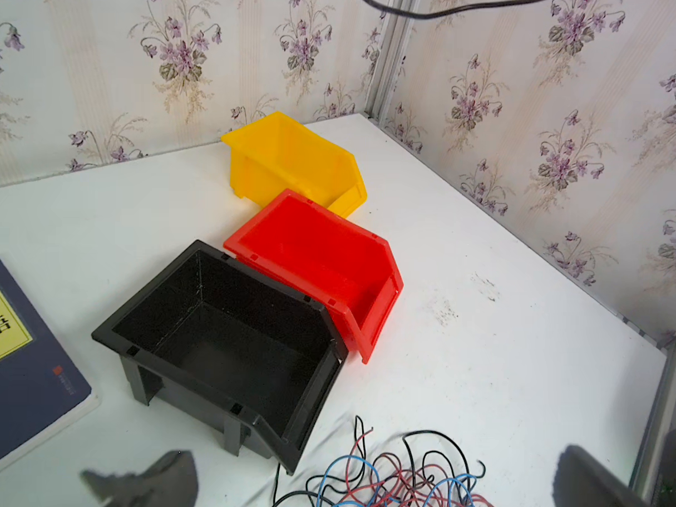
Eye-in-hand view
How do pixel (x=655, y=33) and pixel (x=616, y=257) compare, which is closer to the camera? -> pixel (x=655, y=33)
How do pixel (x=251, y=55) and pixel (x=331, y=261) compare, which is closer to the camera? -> pixel (x=331, y=261)
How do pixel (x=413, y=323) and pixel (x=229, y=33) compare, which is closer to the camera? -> pixel (x=413, y=323)
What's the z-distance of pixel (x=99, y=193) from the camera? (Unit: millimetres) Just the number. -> 500
